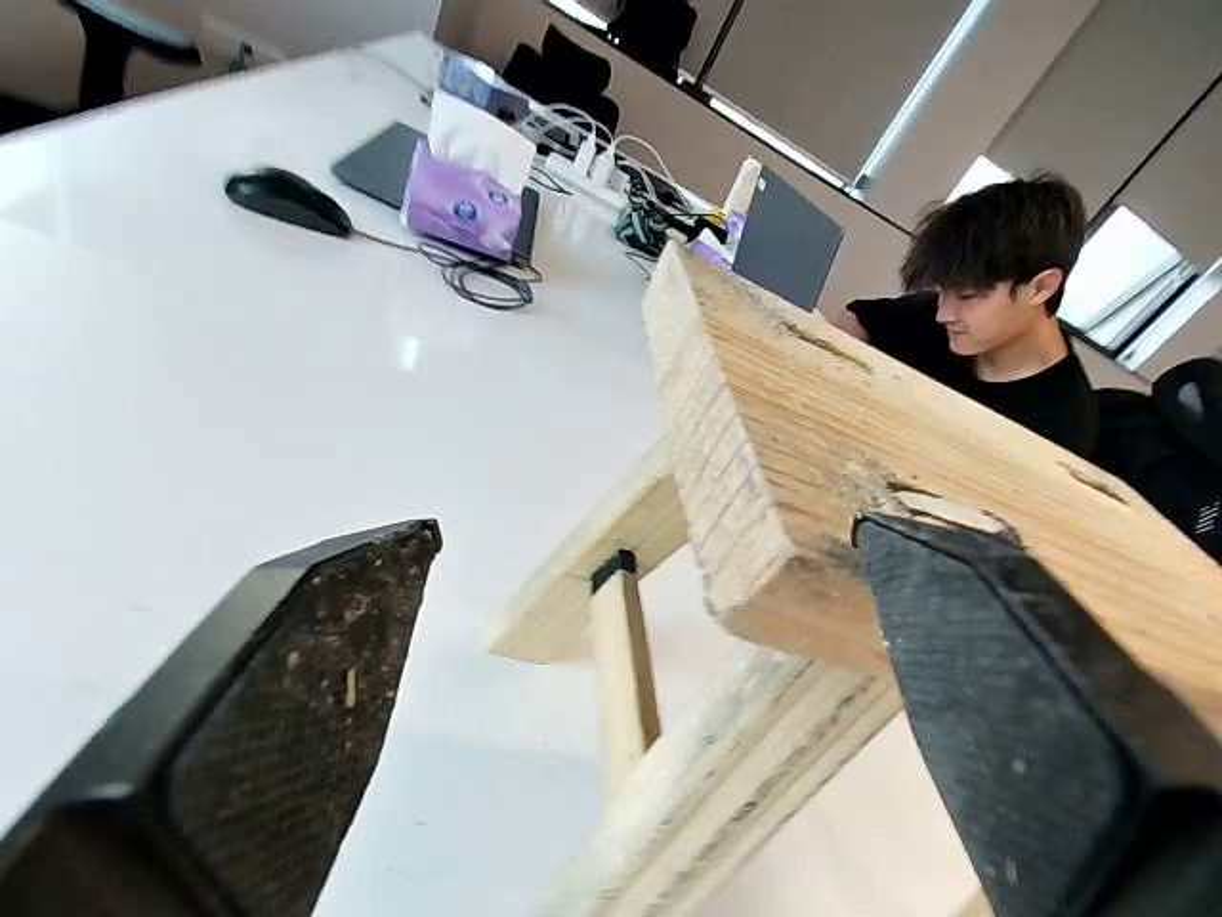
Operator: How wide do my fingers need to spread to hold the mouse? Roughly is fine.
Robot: 4 cm
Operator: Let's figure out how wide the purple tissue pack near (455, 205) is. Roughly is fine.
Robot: 8 cm
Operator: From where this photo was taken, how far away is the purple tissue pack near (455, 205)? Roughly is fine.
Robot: 64 cm
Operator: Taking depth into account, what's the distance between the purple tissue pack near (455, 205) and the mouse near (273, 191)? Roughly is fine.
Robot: 17 cm
